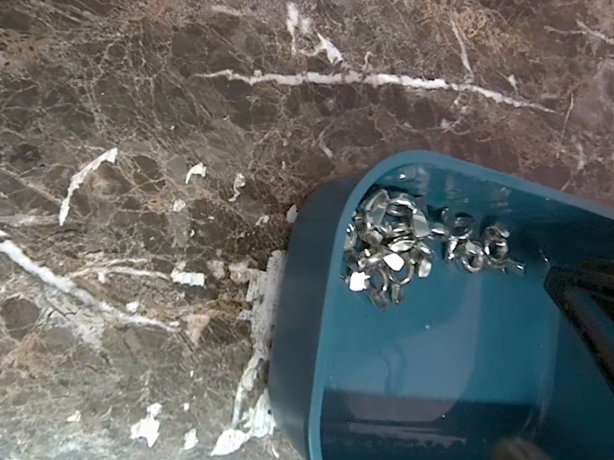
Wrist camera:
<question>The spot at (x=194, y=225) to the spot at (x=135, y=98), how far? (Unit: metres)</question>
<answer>About 0.067 meters</answer>
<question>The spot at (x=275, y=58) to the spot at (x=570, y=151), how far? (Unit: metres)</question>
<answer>About 0.251 meters</answer>
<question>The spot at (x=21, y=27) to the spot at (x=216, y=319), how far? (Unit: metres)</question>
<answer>About 0.163 meters</answer>
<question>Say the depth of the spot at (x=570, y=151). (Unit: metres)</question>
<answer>About 0.413 meters</answer>
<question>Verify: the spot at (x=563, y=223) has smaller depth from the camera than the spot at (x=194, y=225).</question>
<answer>No</answer>
